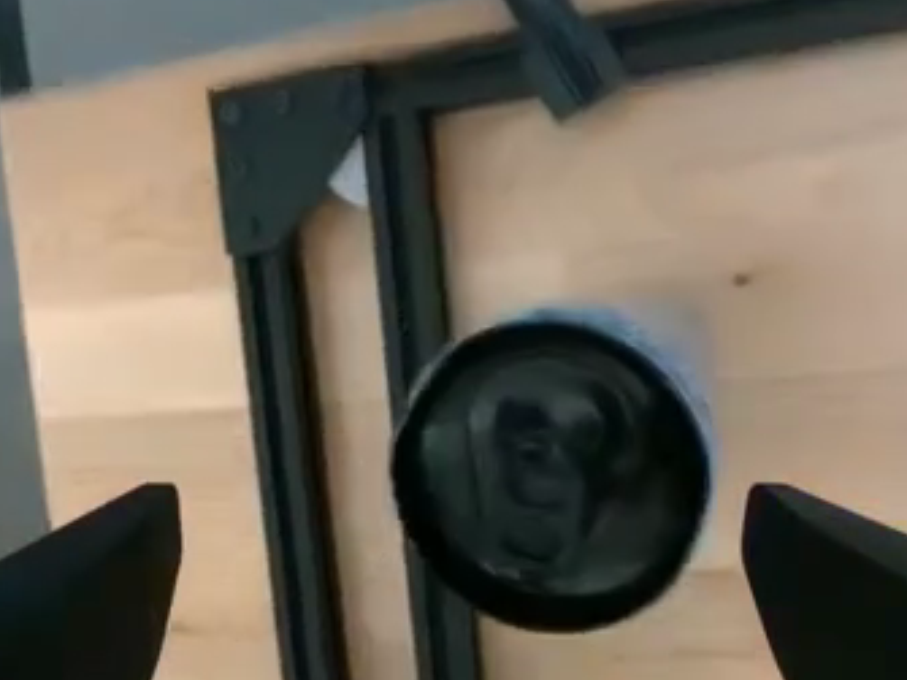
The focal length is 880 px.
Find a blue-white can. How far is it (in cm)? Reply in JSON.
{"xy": [553, 467], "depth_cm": 15.3}
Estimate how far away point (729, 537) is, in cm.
28.9
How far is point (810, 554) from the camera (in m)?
0.09
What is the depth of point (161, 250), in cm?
35.2
